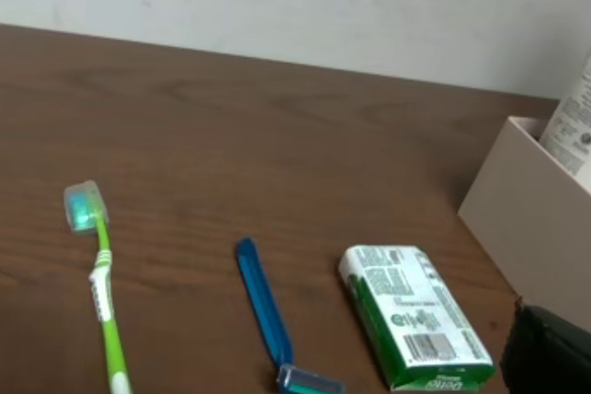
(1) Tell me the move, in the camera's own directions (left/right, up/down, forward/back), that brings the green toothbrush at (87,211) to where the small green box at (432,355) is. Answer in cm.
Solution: Right 19.1 centimetres; down 6.6 centimetres; back 6.0 centimetres
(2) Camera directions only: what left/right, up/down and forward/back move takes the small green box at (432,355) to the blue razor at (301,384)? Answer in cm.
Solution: Left 6.9 centimetres; down 1.0 centimetres; back 1.1 centimetres
